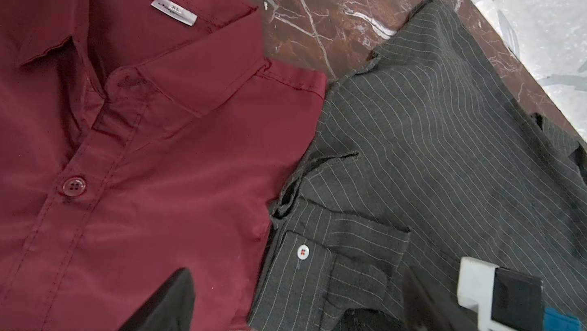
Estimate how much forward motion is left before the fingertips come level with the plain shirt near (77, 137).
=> Approximately 99 mm.
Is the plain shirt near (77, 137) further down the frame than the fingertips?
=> No.
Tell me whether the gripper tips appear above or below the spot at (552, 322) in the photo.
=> Above.
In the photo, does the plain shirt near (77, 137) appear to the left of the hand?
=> Yes.
